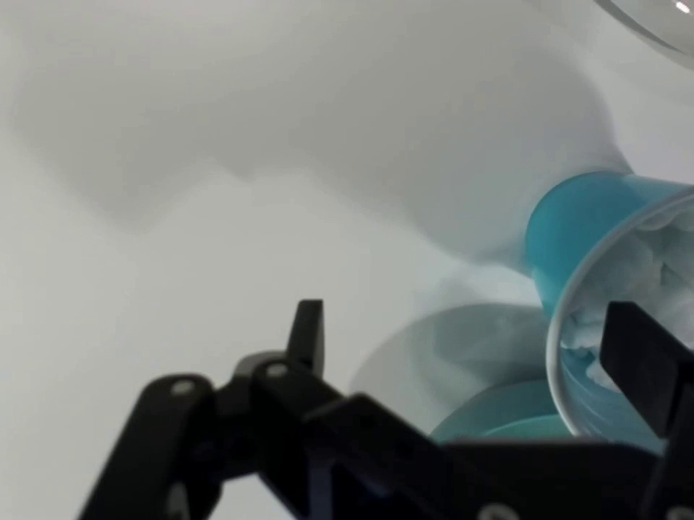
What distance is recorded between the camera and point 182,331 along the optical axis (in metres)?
0.296

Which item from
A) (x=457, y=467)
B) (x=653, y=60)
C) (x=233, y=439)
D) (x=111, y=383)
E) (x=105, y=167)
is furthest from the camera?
(x=111, y=383)

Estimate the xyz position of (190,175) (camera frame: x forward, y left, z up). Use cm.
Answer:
(26.9, 7.8, 4.3)

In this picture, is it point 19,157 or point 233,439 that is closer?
point 233,439

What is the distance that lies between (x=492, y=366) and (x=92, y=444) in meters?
0.242

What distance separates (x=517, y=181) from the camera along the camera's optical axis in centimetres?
25.2

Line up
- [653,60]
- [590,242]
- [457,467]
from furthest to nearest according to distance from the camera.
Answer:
[653,60]
[590,242]
[457,467]

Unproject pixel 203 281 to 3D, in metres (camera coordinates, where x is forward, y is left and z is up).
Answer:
(0.286, 0.076, -0.011)

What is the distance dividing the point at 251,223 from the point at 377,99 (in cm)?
8.8

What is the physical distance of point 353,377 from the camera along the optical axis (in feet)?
0.962

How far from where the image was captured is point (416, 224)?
26.3 cm

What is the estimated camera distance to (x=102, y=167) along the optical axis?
0.273 meters

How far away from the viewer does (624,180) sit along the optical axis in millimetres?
222

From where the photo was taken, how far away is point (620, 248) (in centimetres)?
17.3

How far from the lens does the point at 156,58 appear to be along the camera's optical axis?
25.4 cm

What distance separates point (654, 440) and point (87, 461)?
311mm

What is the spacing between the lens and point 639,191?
18.9 cm

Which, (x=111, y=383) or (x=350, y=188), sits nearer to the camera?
(x=350, y=188)

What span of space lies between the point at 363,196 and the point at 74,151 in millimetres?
147

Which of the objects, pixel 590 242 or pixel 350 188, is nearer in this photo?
pixel 590 242

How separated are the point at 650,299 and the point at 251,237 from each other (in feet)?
0.599

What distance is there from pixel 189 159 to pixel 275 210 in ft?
0.161

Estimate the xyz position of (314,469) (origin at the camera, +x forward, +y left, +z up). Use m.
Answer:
(0.096, 0.006, -0.038)
